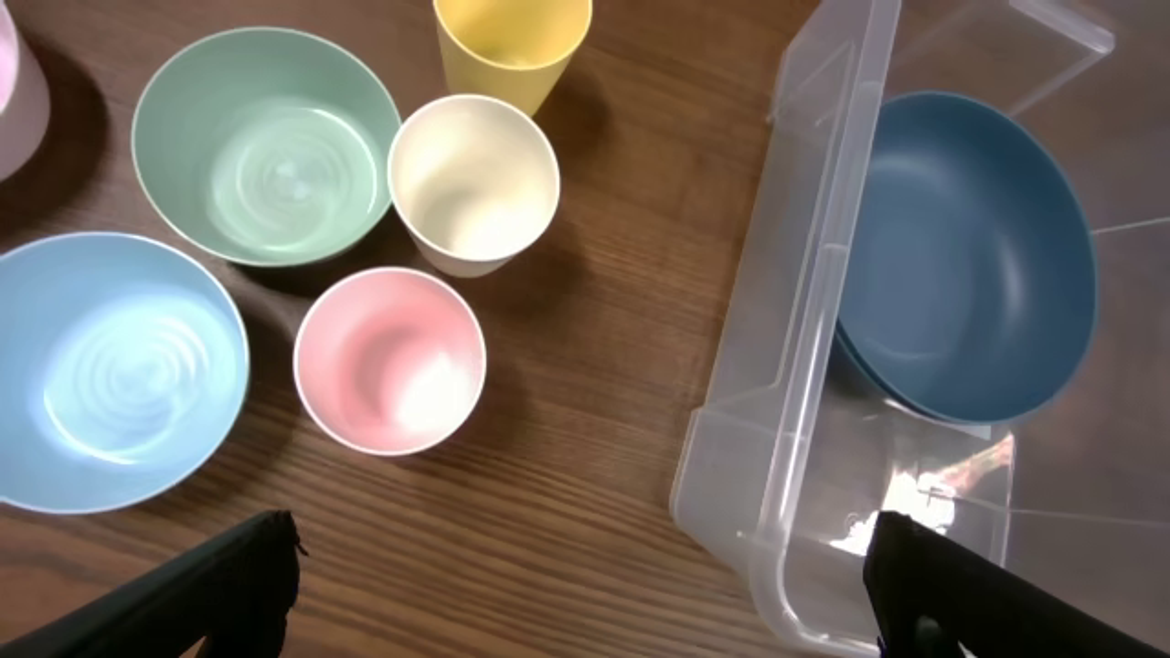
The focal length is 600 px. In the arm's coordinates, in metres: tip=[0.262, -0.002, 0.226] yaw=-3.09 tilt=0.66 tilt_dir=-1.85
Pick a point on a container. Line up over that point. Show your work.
Container: pixel (801, 437)
Spot straight below the gripper: (478, 459)
Gap right in the picture ≈ 0.113 m
Gap up in the picture ≈ 0.014 m
Picture right, in the arm's axes = (cos(yaw), sin(yaw)) = (cos(-3.09), sin(-3.09)) = (-0.999, -0.052)
Picture up, in the arm's axes = (-sin(yaw), cos(yaw)) = (0.052, -0.999)
Move = gap right · picture right + gap up · picture up = 0.113 · (-0.999, -0.052) + 0.014 · (0.052, -0.999) = (-0.112, -0.020) m
New position = tip + move = (0.262, -0.002) + (-0.112, -0.020) = (0.150, -0.022) m
Distance to move = √((-0.112)² + (-0.020)²) = 0.114 m
Lined up before moving (within 0.02 m)? 0.114 ≥ 0.02, so no
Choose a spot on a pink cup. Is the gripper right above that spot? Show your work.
Pink cup: pixel (392, 353)
Spot straight below the gripper: (478, 459)
Gap right in the picture ≈ -0.047 m
Gap up in the picture ≈ 0.056 m
Picture right, in the arm's axes = (cos(yaw), sin(yaw)) = (cos(-3.09), sin(-3.09)) = (-0.999, -0.052)
Picture up, in the arm's axes = (-sin(yaw), cos(yaw)) = (0.052, -0.999)
Move = gap right · picture right + gap up · picture up = -0.047 · (-0.999, -0.052) + 0.056 · (0.052, -0.999) = (0.050, -0.053) m
New position = tip + move = (0.262, -0.002) + (0.050, -0.053) = (0.312, -0.055) m
Distance to move = √(0.050² + (-0.053)²) = 0.073 m
Lined up (within 0.02 m)? 0.073 ≥ 0.02, so no
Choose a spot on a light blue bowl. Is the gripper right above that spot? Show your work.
Light blue bowl: pixel (123, 340)
Spot straight below the gripper: (478, 459)
Gap right in the picture ≈ -0.176 m
Gap up in the picture ≈ 0.058 m
Picture right, in the arm's axes = (cos(yaw), sin(yaw)) = (cos(-3.09), sin(-3.09)) = (-0.999, -0.052)
Picture up, in the arm's axes = (-sin(yaw), cos(yaw)) = (0.052, -0.999)
Move = gap right · picture right + gap up · picture up = -0.176 · (-0.999, -0.052) + 0.058 · (0.052, -0.999) = (0.179, -0.049) m
New position = tip + move = (0.262, -0.002) + (0.179, -0.049) = (0.441, -0.051) m
Distance to move = √(0.179² + (-0.049)²) = 0.186 m
Lined up (within 0.02 m)? 0.186 ≥ 0.02, so no
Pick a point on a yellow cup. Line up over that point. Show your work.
Yellow cup: pixel (509, 39)
Spot straight below the gripper: (478, 459)
Gap right in the picture ≈ 0.008 m
Gap up in the picture ≈ 0.246 m
Picture right, in the arm's axes = (cos(yaw), sin(yaw)) = (cos(-3.09), sin(-3.09)) = (-0.999, -0.052)
Picture up, in the arm's axes = (-sin(yaw), cos(yaw)) = (0.052, -0.999)
Move = gap right · picture right + gap up · picture up = 0.008 · (-0.999, -0.052) + 0.246 · (0.052, -0.999) = (0.005, -0.246) m
New position = tip + move = (0.262, -0.002) + (0.005, -0.246) = (0.267, -0.248) m
Distance to move = √(0.005² + (-0.246)²) = 0.246 m
Lined up before moving (within 0.02 m)? 0.246 ≥ 0.02, so no
